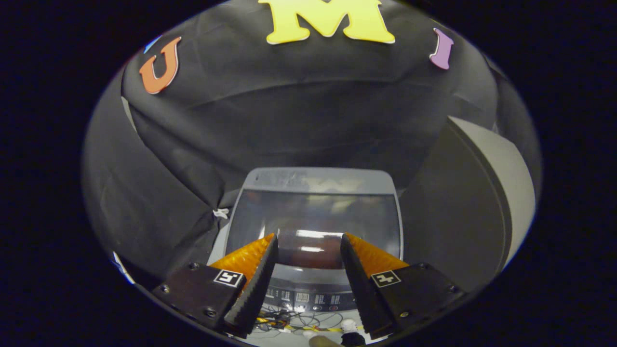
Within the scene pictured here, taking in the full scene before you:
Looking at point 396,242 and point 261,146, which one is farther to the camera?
point 261,146

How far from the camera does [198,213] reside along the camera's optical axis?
83.1 cm

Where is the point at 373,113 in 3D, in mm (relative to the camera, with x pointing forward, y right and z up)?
(483, 216, 254)

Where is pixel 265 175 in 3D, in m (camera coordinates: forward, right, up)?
(0.359, -0.112, -0.001)

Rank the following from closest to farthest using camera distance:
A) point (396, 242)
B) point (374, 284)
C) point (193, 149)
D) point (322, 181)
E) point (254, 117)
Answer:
point (374, 284), point (396, 242), point (322, 181), point (254, 117), point (193, 149)

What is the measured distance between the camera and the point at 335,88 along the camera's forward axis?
1.331 ft

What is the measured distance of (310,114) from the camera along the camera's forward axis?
0.490 metres

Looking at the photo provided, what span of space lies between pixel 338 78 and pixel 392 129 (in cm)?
32.1

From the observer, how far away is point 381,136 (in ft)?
1.897

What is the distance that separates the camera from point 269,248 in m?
0.116

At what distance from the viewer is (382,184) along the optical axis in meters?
0.318

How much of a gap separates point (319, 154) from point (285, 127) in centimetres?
20.9

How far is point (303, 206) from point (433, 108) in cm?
65.1

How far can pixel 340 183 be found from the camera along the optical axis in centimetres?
33.0

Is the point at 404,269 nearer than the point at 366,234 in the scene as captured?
Yes

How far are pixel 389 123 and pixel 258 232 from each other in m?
0.595

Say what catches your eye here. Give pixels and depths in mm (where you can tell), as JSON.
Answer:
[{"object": "control panel", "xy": [308, 298]}, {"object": "dark glass lid", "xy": [313, 212]}, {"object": "washing machine", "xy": [315, 180], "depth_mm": 340}]

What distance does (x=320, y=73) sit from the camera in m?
0.358
